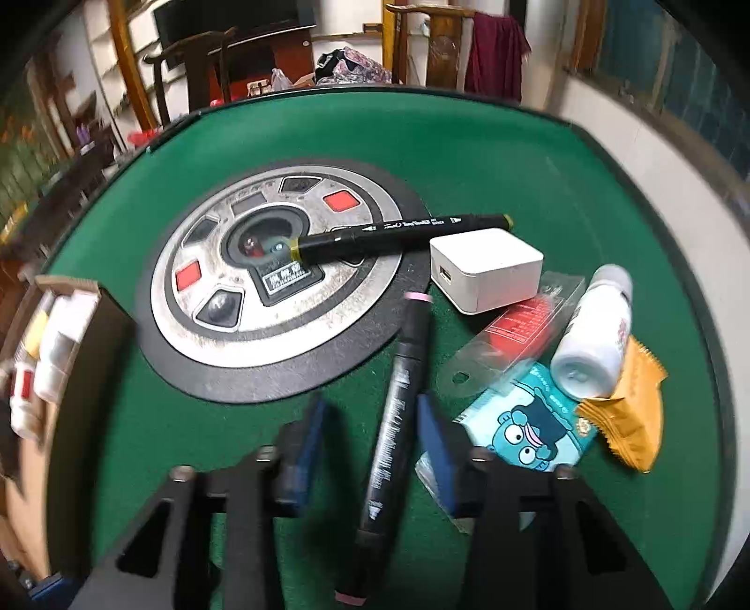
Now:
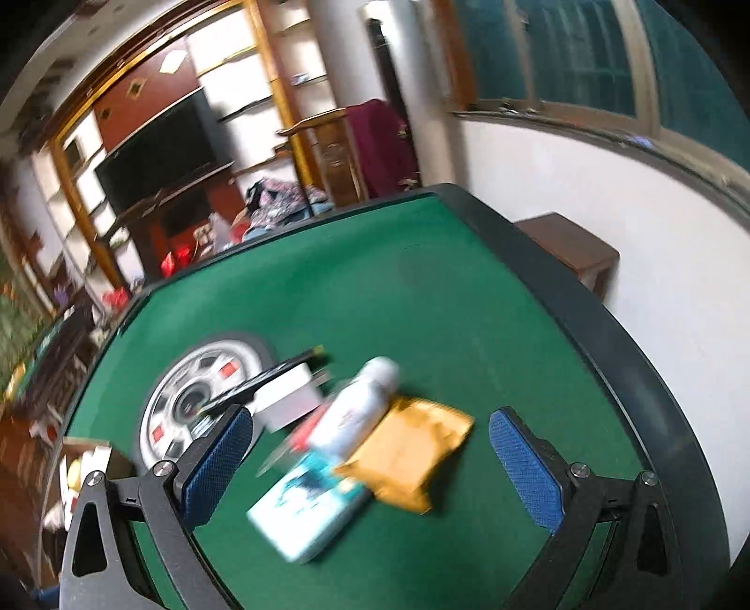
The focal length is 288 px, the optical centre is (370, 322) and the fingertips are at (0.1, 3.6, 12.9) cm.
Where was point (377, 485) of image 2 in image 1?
[620, 434]
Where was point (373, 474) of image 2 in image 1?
[634, 420]
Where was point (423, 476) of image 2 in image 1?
[658, 434]
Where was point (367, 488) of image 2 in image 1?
[599, 437]
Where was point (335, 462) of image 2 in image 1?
[591, 392]
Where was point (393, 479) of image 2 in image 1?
[646, 431]
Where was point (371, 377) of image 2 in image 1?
[619, 287]
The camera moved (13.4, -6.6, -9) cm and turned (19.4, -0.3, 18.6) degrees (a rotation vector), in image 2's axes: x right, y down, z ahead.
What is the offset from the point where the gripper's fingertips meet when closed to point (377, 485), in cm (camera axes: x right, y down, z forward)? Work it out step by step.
Match in image 1: (620, 434)
Lens distortion: too large to triangulate
Depth ≈ 16.6 cm
Right of the camera ≈ 0.5 cm
Down from the camera ≈ 10.6 cm
Offset = (right, down, depth) - fingertips = (0.5, 10.6, 16.6) - (0.1, 3.6, 12.9) = (0.4, 7.0, 3.7) cm
If I closed now, would that point be between the fingertips? no
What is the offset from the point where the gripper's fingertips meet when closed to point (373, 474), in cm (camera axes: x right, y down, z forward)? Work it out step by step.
Match in image 1: (634, 420)
Lens distortion: too large to triangulate
Depth ≈ 16.6 cm
Right of the camera ≈ 0.2 cm
Down from the camera ≈ 9.7 cm
Offset = (right, down, depth) - fingertips = (0.2, 9.7, 16.6) - (0.1, 3.6, 12.9) = (0.1, 6.1, 3.7) cm
If I closed now, would that point be between the fingertips? no
